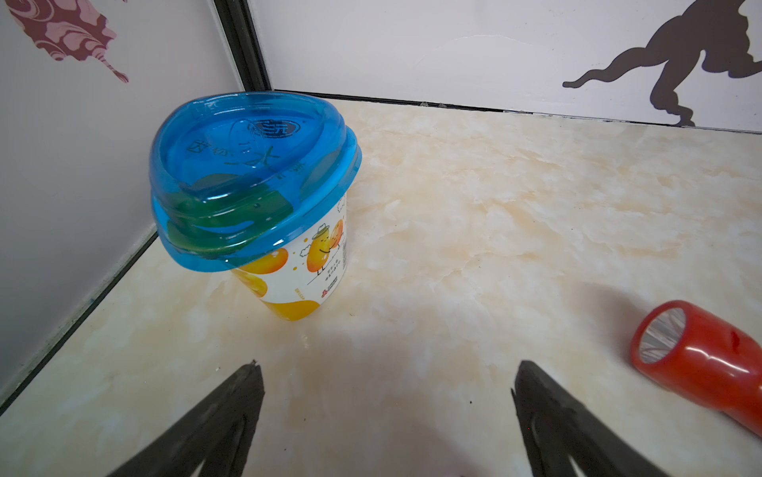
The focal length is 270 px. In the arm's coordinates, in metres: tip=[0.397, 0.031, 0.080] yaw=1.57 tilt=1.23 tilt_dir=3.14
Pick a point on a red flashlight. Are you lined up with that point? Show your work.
Red flashlight: at (689, 350)
Where the gripper would land, going straight down: (382, 423)
Offset right in the picture: about 0.155 m
Offset up in the picture: about 0.022 m
Picture right, in the arm's axes = (cos(yaw), sin(yaw)) = (cos(1.57), sin(1.57)) = (0.001, 1.000)
Picture up, in the arm's axes = (-sin(yaw), cos(yaw)) = (-1.000, 0.001)
Move = offset right * picture right + offset up * picture up = 0.155 * (0.001, 1.000) + 0.022 * (-1.000, 0.001) = (-0.022, 0.155) m
New position = tip + move = (0.397, 0.031) + (-0.022, 0.155) = (0.375, 0.186) m
Distance to move = sqrt((-0.022)^2 + 0.155^2) = 0.157 m
Lined up (within 0.02 m)? 0.157 >= 0.02, so no
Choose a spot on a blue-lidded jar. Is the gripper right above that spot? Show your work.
Blue-lidded jar: at (255, 158)
Where the gripper would land, going straight down: (382, 423)
Offset right in the picture: about -0.056 m
Offset up in the picture: about 0.072 m
Picture right, in the arm's axes = (cos(yaw), sin(yaw)) = (cos(1.57), sin(1.57)) = (0.001, 1.000)
Picture up, in the arm's axes = (-sin(yaw), cos(yaw)) = (-1.000, 0.001)
Move = offset right * picture right + offset up * picture up = -0.056 * (0.001, 1.000) + 0.072 * (-1.000, 0.001) = (-0.072, -0.056) m
New position = tip + move = (0.397, 0.031) + (-0.072, -0.056) = (0.325, -0.025) m
Distance to move = sqrt((-0.072)^2 + (-0.056)^2) = 0.091 m
Lined up (within 0.02 m)? 0.091 >= 0.02, so no
